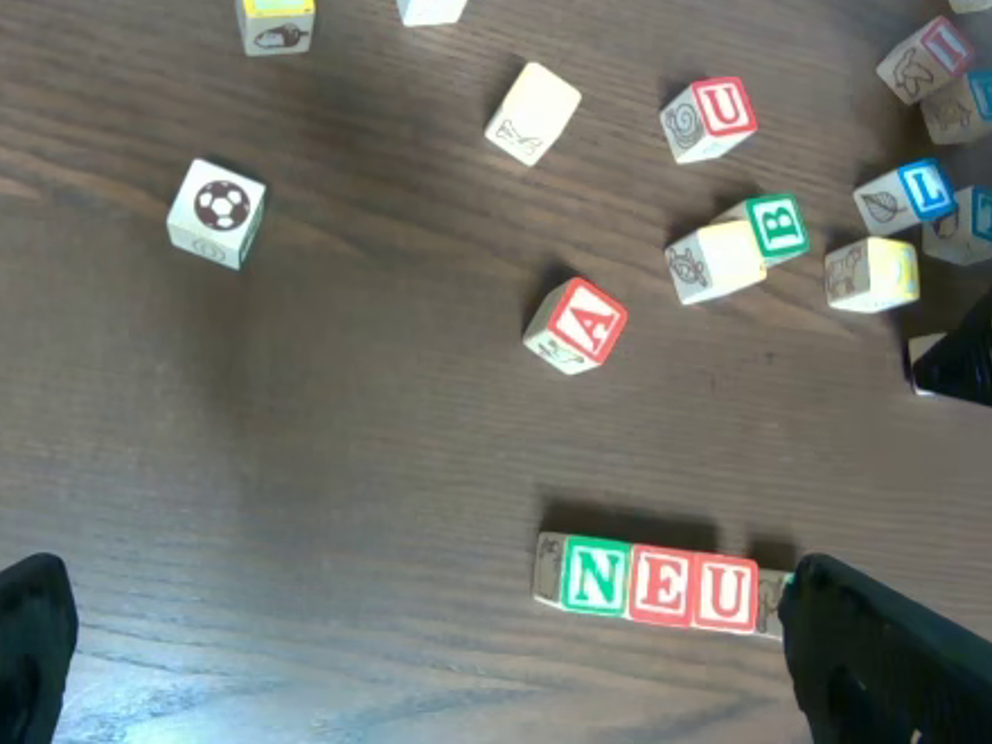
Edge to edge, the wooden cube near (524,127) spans 1.1 inches.
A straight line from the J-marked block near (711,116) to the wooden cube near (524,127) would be 3.8 inches long.
